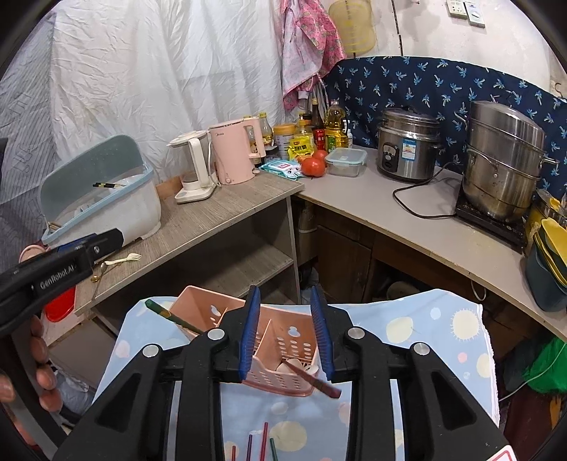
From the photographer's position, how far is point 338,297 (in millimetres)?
1088

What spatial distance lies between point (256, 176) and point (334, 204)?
0.345m

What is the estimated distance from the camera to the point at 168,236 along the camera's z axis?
56.0 centimetres

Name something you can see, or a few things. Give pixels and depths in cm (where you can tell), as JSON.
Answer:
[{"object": "pink slotted utensil basket", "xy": [198, 301], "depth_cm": 29.6}, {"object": "dark red chopstick", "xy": [315, 381]}, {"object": "green chopstick", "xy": [166, 312], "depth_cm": 18.3}, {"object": "cloth", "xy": [407, 319], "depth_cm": 32.3}]

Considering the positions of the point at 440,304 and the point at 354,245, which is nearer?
the point at 440,304

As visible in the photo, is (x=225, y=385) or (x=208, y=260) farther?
(x=208, y=260)

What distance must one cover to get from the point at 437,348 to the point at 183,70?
1.118 meters

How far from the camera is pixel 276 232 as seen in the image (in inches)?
37.05

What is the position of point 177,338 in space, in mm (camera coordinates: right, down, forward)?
(-207, 191, 355)

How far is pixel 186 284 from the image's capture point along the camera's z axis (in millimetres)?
868

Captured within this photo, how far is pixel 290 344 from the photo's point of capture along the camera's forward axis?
0.924 feet

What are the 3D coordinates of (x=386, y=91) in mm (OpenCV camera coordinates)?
(483, -703, 799)

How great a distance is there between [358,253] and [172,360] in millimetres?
823

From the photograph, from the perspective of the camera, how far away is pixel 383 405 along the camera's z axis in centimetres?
4.3

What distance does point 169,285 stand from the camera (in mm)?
865

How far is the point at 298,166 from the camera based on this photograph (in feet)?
2.742

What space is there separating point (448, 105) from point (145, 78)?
1188 mm

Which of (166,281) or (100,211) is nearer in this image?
(100,211)
